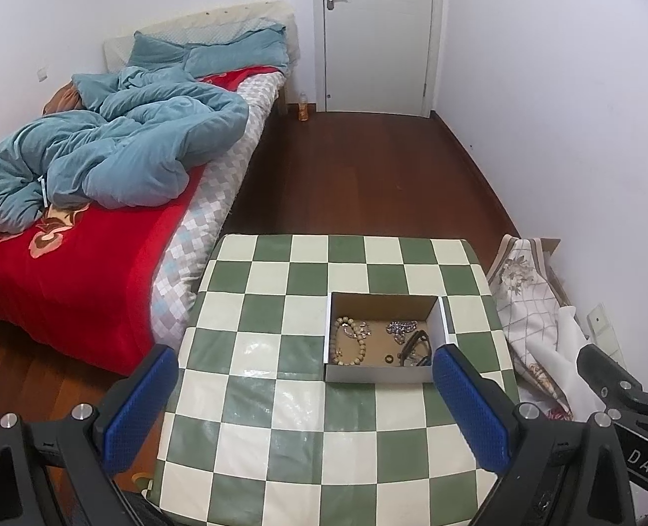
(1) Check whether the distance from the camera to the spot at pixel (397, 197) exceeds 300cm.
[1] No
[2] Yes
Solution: 1
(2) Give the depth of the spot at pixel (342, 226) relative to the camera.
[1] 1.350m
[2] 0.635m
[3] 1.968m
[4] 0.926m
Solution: 1
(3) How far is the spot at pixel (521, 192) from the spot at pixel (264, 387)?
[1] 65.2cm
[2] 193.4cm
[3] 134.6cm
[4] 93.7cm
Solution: 3
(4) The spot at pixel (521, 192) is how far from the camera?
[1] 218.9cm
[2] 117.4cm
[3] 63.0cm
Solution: 2
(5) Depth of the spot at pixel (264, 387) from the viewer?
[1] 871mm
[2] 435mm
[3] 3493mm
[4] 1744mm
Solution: 2
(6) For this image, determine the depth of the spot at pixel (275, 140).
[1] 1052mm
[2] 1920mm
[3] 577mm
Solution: 2
